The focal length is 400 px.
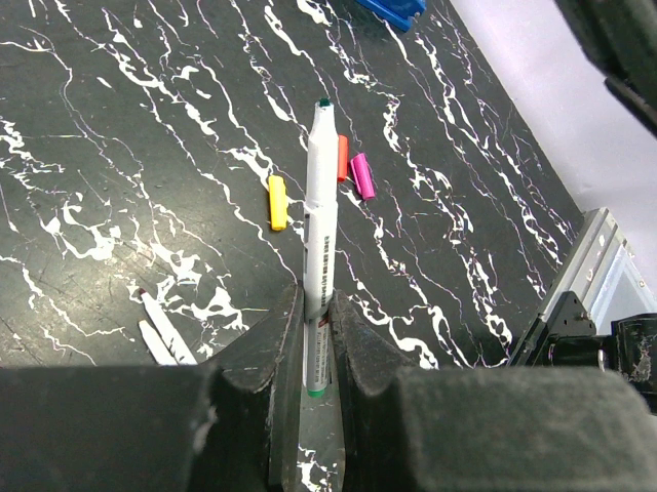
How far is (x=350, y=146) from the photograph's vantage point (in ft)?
1.239

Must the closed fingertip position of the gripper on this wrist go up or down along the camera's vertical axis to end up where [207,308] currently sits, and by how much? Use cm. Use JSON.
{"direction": "down", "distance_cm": 2.2}

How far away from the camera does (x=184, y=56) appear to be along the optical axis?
0.312m

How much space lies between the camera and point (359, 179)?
365mm

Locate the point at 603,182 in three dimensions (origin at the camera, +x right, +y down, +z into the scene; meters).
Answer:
(0.413, -0.096, 0.585)

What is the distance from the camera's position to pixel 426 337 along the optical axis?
371 mm

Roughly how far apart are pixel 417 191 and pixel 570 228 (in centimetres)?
28.5

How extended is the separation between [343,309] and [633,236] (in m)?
0.668

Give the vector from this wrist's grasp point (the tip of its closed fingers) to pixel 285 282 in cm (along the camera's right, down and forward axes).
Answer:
(-2.5, 0.7, 16.2)

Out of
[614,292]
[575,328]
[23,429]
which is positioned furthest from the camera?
[614,292]

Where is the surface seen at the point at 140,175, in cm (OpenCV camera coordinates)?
(-12.4, -5.0, 27.4)

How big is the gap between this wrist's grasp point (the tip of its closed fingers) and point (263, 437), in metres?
0.093

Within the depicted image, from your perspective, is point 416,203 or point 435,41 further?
point 435,41

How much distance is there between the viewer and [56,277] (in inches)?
9.27

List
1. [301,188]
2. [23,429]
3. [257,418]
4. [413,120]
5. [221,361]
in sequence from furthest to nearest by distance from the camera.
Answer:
[413,120] → [301,188] → [221,361] → [257,418] → [23,429]

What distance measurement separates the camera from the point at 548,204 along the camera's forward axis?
53.6 cm

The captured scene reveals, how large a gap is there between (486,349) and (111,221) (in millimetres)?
359

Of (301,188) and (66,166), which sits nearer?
(66,166)

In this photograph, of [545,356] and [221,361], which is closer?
[221,361]

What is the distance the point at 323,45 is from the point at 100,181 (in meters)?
0.250

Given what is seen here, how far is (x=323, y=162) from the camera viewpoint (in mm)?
107

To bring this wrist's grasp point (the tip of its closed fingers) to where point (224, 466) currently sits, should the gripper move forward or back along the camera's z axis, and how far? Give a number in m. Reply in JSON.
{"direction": "back", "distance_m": 0.101}

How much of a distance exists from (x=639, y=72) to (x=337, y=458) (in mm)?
295

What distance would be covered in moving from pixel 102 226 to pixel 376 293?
0.716ft

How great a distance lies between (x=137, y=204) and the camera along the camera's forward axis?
268mm

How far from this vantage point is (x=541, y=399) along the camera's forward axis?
32 mm

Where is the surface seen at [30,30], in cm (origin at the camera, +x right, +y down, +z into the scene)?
(-18.9, -14.2, 25.9)
